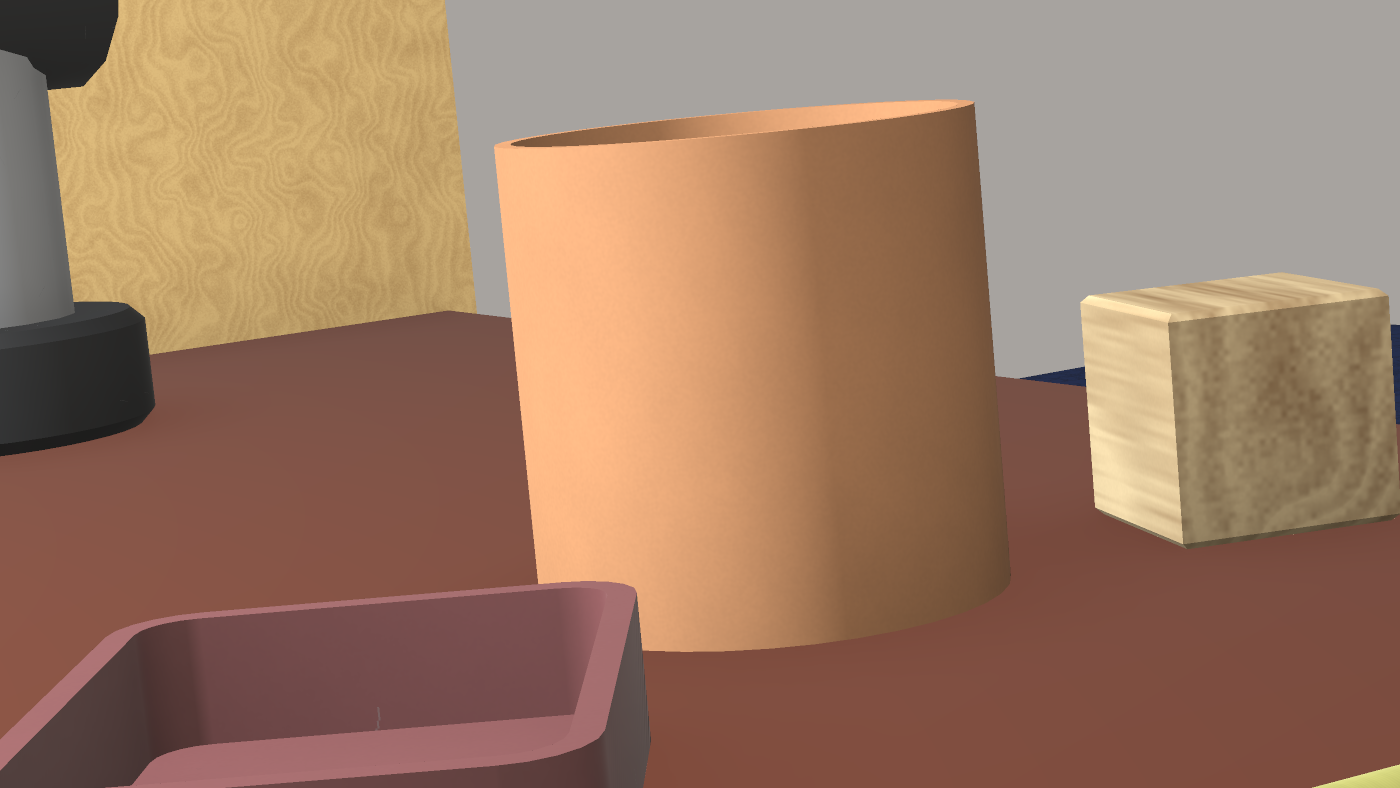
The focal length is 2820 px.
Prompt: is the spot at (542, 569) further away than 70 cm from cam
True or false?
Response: False

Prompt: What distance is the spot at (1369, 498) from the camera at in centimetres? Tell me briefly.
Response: Looks like 54.2 cm.

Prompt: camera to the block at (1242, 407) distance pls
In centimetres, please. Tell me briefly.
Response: Roughly 53.4 cm from the viewpoint.

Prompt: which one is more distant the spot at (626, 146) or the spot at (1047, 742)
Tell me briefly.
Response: The spot at (626, 146) is further away.

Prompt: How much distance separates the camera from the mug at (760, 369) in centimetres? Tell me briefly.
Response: Around 48.0 cm.

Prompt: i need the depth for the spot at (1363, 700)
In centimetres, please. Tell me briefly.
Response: Around 42.0 cm.

